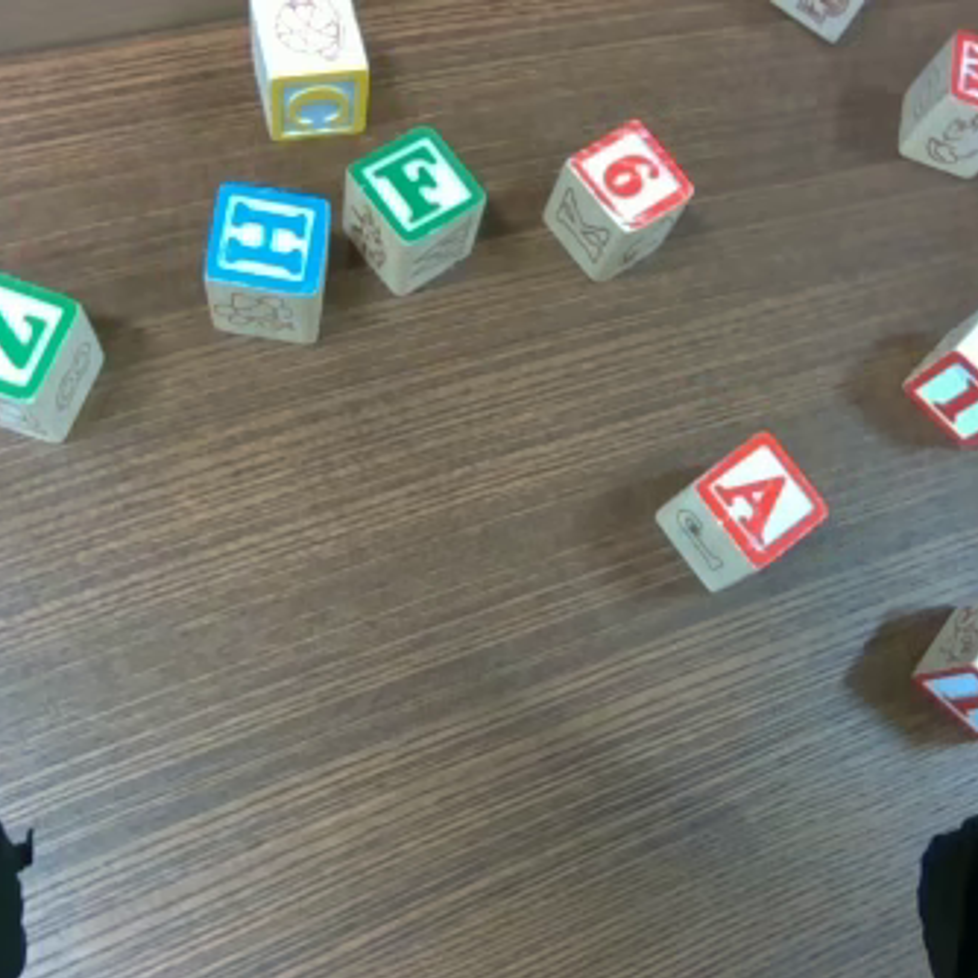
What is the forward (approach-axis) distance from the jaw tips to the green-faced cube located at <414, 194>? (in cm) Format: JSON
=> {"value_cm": 21}
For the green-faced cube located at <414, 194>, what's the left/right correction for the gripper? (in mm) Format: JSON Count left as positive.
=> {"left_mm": 21}
